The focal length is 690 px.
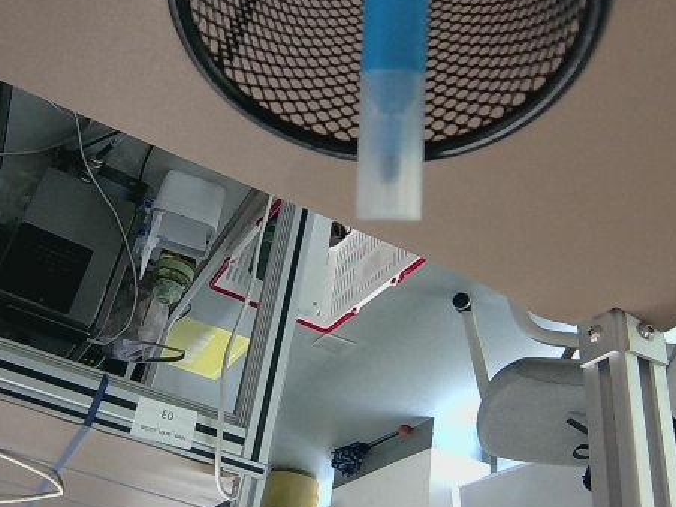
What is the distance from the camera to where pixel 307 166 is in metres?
0.343

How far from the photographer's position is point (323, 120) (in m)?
0.187

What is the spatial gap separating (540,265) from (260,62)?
9.67 inches

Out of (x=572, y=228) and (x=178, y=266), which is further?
(x=178, y=266)

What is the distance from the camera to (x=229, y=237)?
166.0 centimetres

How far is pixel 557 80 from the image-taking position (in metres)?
0.158

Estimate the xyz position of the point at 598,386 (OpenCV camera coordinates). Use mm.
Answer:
(147, 75, 403)

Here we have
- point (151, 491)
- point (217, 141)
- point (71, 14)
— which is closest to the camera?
point (71, 14)

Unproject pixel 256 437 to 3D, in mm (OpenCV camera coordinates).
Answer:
(-115, 258, 967)

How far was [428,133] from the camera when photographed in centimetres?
18.5

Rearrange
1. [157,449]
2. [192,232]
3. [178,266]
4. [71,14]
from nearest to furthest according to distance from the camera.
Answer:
1. [71,14]
2. [157,449]
3. [192,232]
4. [178,266]

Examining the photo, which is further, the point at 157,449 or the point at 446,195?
the point at 157,449

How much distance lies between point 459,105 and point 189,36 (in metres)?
0.072

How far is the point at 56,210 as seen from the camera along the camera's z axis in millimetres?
1437

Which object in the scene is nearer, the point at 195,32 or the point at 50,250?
the point at 195,32

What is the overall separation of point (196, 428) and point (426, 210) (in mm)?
674

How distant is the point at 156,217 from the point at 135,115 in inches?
49.56

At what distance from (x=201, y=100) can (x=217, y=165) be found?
0.046 metres

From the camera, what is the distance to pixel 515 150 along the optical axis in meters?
0.314

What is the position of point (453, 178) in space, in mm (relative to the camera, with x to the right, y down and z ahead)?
(55, -36, 335)

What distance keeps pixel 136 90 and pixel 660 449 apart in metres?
0.321

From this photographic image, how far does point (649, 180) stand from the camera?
31.8 cm

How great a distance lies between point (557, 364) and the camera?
4.807 feet
